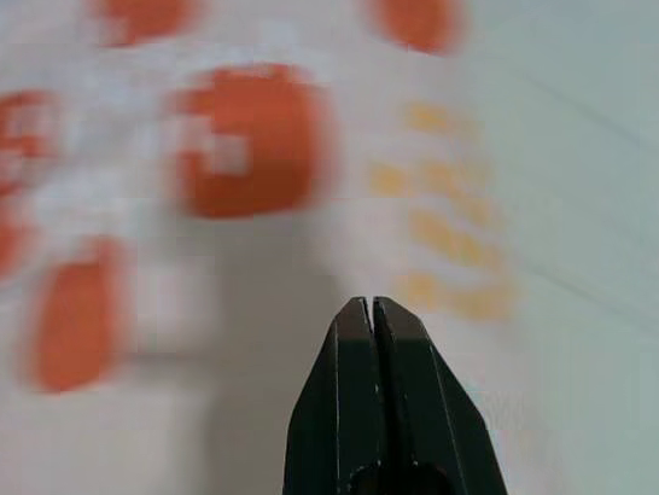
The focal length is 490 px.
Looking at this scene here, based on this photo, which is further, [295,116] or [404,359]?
[295,116]

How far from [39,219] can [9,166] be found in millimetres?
29

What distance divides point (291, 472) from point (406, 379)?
0.021m

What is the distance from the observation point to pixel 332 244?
182mm

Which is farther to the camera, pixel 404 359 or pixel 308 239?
pixel 308 239

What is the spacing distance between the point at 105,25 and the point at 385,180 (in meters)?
0.142

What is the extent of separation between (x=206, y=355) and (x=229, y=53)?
12.9cm

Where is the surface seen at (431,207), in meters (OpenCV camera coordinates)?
(0.040, -0.016, 0.192)

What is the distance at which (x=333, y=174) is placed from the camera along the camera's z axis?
0.194m

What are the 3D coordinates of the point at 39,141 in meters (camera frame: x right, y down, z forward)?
(-0.119, -0.043, 0.200)

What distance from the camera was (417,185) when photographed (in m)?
0.195

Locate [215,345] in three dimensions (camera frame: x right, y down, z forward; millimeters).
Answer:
(-39, 34, 167)

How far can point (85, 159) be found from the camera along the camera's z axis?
0.197m

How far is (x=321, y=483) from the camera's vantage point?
64 millimetres

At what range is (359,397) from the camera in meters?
0.073

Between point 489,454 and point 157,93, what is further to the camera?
point 157,93

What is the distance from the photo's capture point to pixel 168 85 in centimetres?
20.6

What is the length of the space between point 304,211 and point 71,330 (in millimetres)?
94

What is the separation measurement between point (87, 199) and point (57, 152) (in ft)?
0.085

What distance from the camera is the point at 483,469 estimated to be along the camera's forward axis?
0.067 meters

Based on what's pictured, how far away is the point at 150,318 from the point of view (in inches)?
6.82
